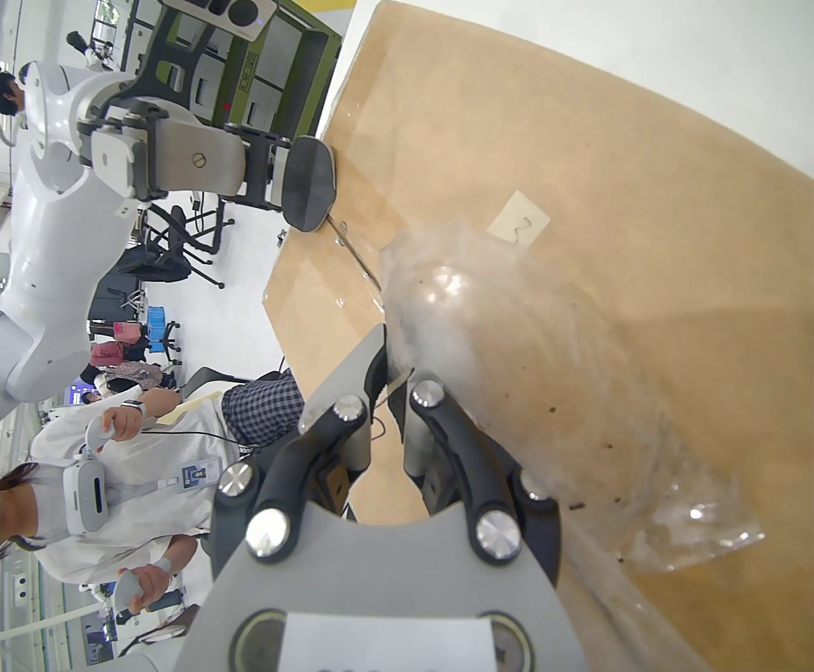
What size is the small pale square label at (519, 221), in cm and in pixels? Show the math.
Real size: about 1.7 cm
Opposite edges: (505, 240), (534, 203)
Size in pixels = sqrt((534 - 505)^2 + (240 - 203)^2) = 47 px
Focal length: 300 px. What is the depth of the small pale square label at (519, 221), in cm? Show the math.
Distance = focal length * real size / size in pixels = 300 * 1.7 / 47 = 10.9 cm
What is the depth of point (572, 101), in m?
0.102
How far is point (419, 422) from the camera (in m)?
0.088
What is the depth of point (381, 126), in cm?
16.6
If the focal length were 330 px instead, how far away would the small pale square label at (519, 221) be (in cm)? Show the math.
Distance = focal length * real size / size in pixels = 330 * 1.7 / 47 = 11.9 cm
